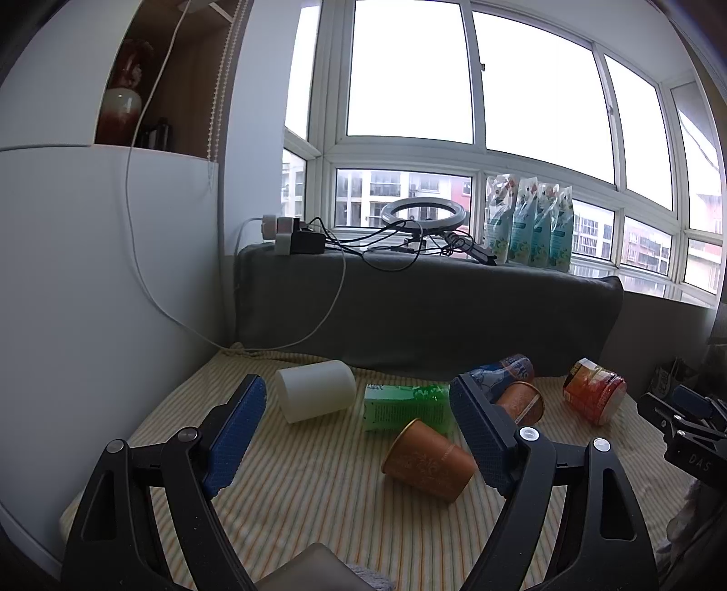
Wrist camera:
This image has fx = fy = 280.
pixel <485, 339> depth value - 48.4 centimeters
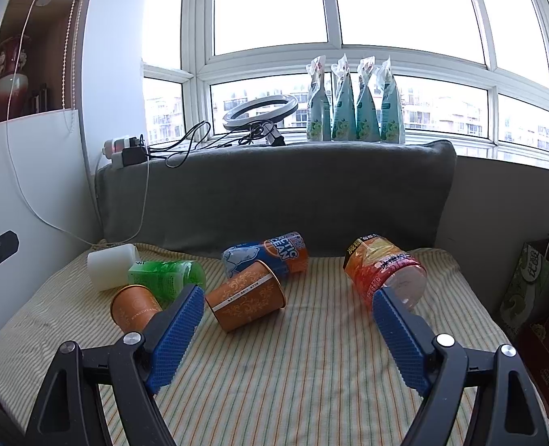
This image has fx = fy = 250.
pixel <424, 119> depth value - 100.5 centimeters
